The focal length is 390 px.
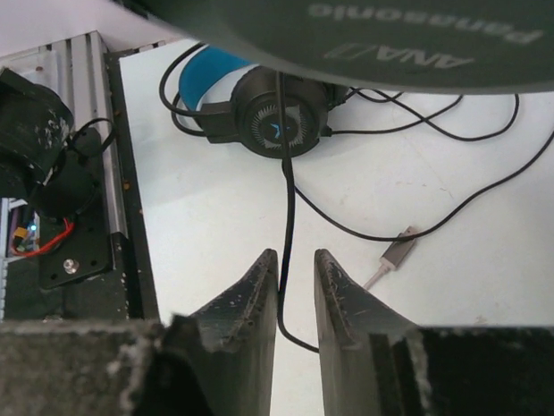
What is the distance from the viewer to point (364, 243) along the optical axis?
1.217 feet

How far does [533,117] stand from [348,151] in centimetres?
21.6

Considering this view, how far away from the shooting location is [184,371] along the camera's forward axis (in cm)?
3.9

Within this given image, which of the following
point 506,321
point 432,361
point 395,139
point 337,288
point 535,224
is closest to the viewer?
point 432,361

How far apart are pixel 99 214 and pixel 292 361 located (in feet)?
0.832

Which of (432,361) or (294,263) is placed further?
(294,263)

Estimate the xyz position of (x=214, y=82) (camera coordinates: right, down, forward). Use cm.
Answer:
(-8.1, -16.4, 50.8)

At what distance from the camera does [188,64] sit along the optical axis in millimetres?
464

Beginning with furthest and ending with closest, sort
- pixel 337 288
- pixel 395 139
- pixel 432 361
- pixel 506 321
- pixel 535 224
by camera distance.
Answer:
pixel 395 139 > pixel 535 224 > pixel 506 321 > pixel 337 288 > pixel 432 361

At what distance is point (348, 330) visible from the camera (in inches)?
2.79

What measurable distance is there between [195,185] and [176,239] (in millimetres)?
66

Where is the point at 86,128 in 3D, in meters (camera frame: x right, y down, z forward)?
(-0.231, -0.096, 0.476)

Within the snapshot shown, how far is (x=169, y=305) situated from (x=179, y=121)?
0.759 feet

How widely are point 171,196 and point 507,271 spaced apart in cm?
34.6

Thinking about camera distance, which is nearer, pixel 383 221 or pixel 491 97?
pixel 383 221

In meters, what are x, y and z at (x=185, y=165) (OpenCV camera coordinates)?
(-0.105, -0.049, 0.448)

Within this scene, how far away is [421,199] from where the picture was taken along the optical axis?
0.388 metres

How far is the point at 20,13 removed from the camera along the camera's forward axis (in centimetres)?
55.6

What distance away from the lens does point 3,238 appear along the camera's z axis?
42.6cm

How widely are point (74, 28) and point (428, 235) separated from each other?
0.587 metres

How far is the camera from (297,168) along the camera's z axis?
0.426 meters

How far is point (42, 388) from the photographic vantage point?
0.032 meters

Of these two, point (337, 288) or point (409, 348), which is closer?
point (409, 348)
